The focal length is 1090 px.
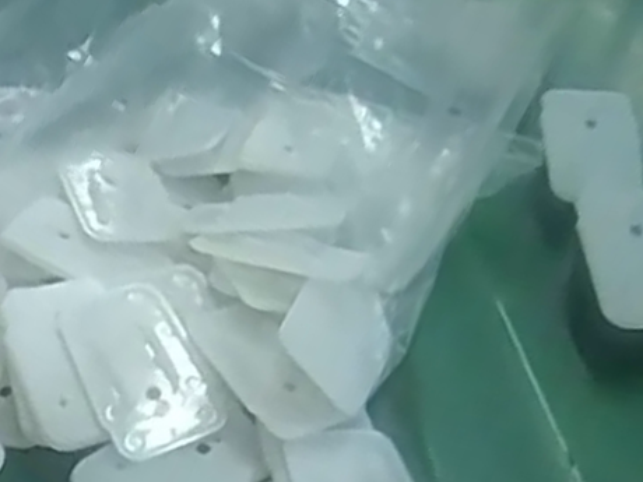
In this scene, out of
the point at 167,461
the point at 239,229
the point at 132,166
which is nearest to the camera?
the point at 167,461

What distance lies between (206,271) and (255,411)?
67 mm

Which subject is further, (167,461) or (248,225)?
(248,225)

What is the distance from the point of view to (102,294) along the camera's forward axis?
413 millimetres

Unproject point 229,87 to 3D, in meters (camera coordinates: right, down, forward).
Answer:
(-0.041, -0.069, 0.492)

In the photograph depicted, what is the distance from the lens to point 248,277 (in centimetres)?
42.5

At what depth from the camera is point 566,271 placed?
48.2cm

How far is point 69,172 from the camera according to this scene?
46.3 centimetres

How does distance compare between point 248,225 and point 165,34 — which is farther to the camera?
point 248,225

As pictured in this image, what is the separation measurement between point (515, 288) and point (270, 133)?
128 millimetres

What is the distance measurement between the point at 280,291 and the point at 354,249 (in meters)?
0.04

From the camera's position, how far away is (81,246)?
1.424 ft

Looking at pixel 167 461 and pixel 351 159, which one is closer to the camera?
pixel 167 461

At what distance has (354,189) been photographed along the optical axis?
0.48 meters

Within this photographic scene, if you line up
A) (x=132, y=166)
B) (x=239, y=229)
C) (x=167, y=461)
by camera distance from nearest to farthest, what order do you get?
1. (x=167, y=461)
2. (x=239, y=229)
3. (x=132, y=166)

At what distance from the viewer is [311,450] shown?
0.38 metres

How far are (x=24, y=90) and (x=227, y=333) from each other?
0.12m

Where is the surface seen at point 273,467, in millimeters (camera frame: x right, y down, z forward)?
(-17, 78, 375)

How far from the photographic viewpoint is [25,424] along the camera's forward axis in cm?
38.7

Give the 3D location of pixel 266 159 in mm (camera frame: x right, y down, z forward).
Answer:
(-25, -37, 496)

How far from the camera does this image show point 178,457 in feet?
1.25

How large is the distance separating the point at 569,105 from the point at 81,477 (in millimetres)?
292

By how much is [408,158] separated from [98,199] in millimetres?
135
